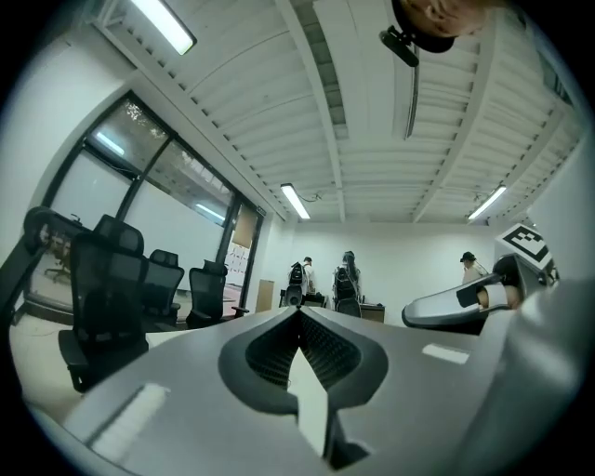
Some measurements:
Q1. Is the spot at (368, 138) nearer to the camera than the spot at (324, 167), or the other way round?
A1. Of the spot at (368, 138) and the spot at (324, 167), the one nearer the lens is the spot at (368, 138).

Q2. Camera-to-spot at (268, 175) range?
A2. From the viewpoint of this photo, the spot at (268, 175) is 2.5 meters away.

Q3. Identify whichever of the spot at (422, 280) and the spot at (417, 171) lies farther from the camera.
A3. Of the spot at (422, 280) and the spot at (417, 171), the more distant from the viewpoint is the spot at (422, 280).

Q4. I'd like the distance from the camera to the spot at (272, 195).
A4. From the lens, the spot at (272, 195) is about 3.0 meters away.

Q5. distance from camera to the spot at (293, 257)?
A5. The spot at (293, 257) lies at roughly 3.5 meters from the camera.

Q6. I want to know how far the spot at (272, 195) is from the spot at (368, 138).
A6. In the real scene, the spot at (272, 195) and the spot at (368, 138) are separated by 2.3 meters, point to point.

